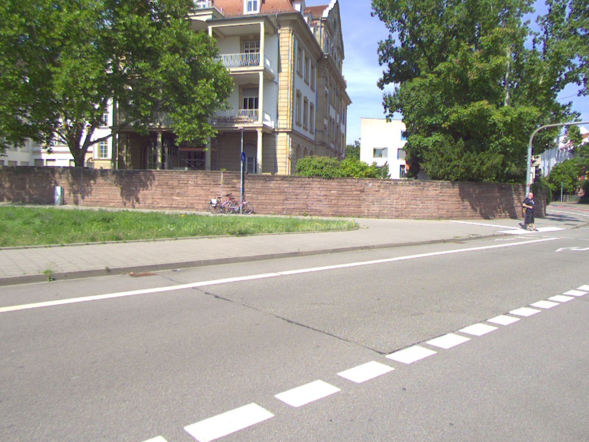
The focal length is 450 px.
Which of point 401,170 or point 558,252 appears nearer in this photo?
point 558,252

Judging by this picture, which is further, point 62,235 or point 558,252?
point 558,252

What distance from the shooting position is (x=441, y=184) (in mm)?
27179

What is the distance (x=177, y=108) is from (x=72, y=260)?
18002 mm

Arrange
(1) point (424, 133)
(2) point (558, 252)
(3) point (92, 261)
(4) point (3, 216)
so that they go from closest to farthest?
(3) point (92, 261) < (2) point (558, 252) < (4) point (3, 216) < (1) point (424, 133)

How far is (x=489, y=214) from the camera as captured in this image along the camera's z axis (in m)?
29.3

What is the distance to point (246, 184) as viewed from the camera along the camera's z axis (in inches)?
988

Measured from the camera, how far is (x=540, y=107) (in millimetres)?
28971

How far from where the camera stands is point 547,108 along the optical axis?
28472 mm

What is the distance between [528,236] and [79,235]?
16.6 meters

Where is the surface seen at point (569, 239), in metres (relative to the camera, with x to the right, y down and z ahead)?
(10.45, 0.68, 17.41)

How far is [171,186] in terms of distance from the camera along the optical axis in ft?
84.1

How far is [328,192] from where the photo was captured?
25339 millimetres

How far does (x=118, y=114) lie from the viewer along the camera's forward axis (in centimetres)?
3797

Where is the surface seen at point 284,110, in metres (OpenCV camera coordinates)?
(-0.84, -8.84, 36.89)

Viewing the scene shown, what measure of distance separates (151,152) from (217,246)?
28.5m

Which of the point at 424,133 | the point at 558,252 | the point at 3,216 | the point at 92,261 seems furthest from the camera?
the point at 424,133

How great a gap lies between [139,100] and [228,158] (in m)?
13.3

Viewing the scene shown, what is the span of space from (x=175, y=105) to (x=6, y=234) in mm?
15835

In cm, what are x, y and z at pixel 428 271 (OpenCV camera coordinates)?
(278, 100, 948)

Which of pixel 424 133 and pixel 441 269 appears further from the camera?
pixel 424 133

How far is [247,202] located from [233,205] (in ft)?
2.51

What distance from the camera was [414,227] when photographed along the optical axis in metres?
20.2
